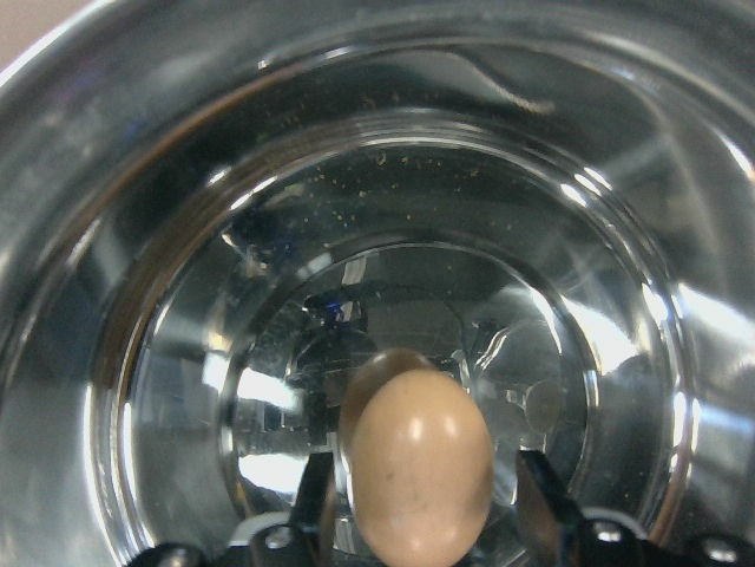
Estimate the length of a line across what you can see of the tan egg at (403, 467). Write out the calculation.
Actual span ~ 4.4 cm
Edge pixels: (350, 467), (492, 467)
Apparent span = 492 - 350 = 142 px
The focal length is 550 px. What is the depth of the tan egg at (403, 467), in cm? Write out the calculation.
Distance from the camera = focal length * actual span / apparent span = 550 * 4.4 / 142 = 17.0 cm
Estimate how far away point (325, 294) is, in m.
0.189
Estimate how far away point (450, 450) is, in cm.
16.1
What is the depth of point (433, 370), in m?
0.194
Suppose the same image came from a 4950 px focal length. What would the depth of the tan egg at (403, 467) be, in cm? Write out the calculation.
Distance from the camera = focal length * actual span / apparent span = 4950 * 4.4 / 142 = 153.4 cm
